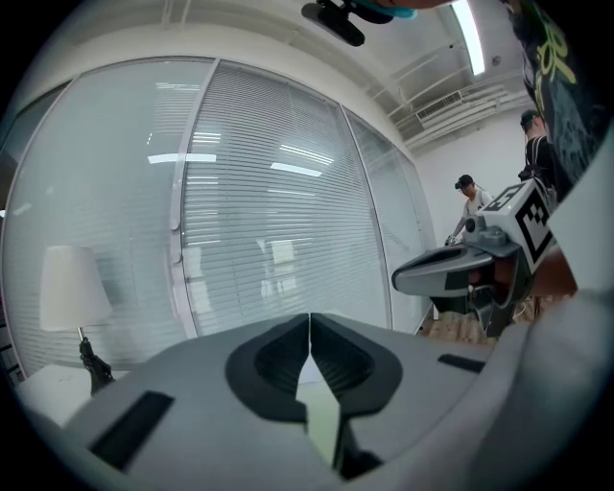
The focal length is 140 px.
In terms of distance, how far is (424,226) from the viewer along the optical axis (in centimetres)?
157.1

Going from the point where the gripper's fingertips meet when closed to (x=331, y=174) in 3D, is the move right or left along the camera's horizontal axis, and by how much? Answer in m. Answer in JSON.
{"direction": "right", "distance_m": 0.109}

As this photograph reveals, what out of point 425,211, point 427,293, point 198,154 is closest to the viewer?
point 427,293

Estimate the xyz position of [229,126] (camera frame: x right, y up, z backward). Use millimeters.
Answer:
(-298, 456, -415)

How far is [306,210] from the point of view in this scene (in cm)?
56.9

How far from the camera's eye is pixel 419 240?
1357 millimetres

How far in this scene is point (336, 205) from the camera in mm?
675

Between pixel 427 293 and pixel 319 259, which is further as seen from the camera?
pixel 319 259

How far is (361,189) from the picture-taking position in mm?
827

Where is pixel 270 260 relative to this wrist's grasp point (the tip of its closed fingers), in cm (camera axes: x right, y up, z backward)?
(-13.3, 0.7, -35.2)

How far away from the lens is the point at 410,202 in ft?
4.42

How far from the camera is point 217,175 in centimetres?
38.6

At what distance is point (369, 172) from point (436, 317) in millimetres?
1576

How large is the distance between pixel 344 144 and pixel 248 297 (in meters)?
1.01

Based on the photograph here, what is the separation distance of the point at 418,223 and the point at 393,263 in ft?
3.01

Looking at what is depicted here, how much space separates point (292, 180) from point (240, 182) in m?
0.20

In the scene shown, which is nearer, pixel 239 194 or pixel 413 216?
pixel 239 194

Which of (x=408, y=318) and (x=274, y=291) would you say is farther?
(x=408, y=318)

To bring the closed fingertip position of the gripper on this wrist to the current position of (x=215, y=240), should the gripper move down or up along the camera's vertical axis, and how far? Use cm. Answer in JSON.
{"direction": "up", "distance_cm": 7.0}

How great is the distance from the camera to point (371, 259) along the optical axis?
0.79m

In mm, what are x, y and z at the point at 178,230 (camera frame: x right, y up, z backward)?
(-342, 41, -307)

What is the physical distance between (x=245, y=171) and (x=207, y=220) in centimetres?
21.0

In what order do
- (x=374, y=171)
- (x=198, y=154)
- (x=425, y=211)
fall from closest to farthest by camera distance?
(x=198, y=154)
(x=374, y=171)
(x=425, y=211)

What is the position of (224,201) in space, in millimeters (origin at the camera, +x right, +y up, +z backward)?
(-254, 135, -396)

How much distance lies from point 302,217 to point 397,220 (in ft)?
2.98

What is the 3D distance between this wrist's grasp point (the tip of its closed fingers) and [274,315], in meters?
0.41

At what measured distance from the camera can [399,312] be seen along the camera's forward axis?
2.938ft
